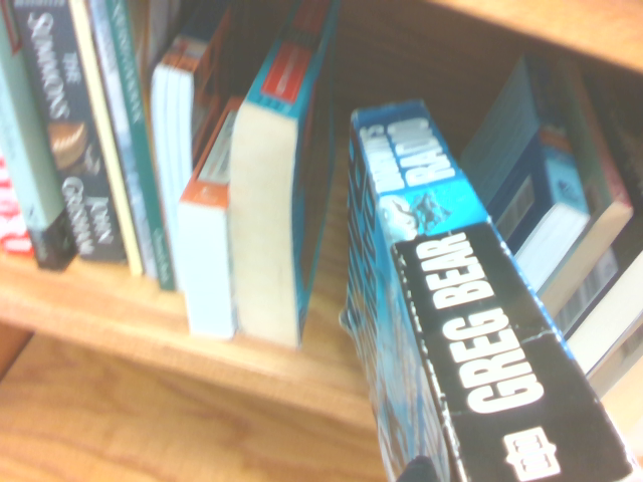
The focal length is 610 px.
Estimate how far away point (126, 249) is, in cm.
33.6
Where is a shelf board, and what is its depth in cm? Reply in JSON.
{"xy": [92, 305], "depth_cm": 32.7}
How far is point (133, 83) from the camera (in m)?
0.274
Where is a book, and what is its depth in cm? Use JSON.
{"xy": [282, 156], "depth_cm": 26.8}
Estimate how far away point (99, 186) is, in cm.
31.2
